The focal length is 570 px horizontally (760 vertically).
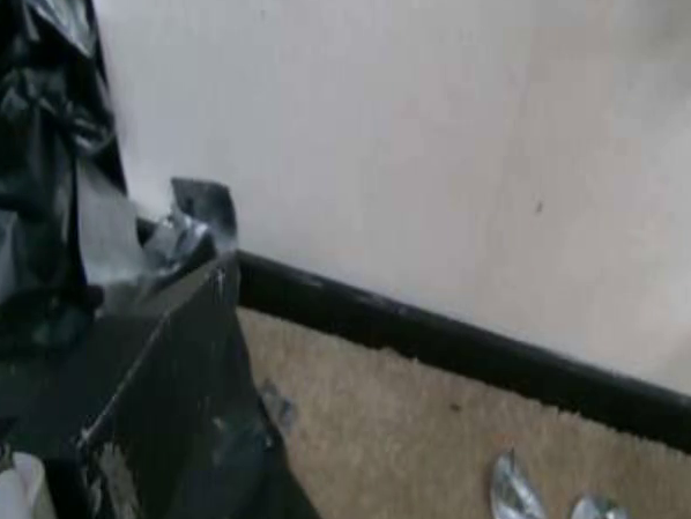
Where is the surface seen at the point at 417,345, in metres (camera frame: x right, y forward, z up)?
(0.069, 0.532, -0.060)

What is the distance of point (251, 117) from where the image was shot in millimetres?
468

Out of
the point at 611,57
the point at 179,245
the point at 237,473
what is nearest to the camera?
the point at 611,57

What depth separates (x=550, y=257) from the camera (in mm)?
447

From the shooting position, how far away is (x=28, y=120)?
18.07 inches

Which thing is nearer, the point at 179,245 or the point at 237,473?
the point at 237,473

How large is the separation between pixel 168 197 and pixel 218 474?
20.6cm

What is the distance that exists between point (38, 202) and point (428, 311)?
12.29 inches

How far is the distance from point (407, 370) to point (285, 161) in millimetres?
185

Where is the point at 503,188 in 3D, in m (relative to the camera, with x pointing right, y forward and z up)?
(0.123, 0.428, 0.041)

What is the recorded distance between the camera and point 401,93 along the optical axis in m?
0.415

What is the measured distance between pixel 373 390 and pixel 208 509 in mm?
173

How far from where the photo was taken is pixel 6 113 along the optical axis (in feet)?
1.476

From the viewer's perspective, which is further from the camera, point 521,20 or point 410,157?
point 410,157

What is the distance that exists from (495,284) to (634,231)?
12.0cm

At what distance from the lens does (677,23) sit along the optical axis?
328 mm

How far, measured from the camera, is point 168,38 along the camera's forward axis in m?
0.454

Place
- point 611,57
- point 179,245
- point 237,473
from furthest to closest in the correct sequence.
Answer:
1. point 179,245
2. point 237,473
3. point 611,57

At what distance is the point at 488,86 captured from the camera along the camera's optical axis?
0.390 meters

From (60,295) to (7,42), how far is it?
0.142 meters

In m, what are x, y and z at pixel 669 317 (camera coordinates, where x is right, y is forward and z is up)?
(0.270, 0.440, -0.036)

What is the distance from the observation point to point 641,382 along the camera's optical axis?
0.484 metres
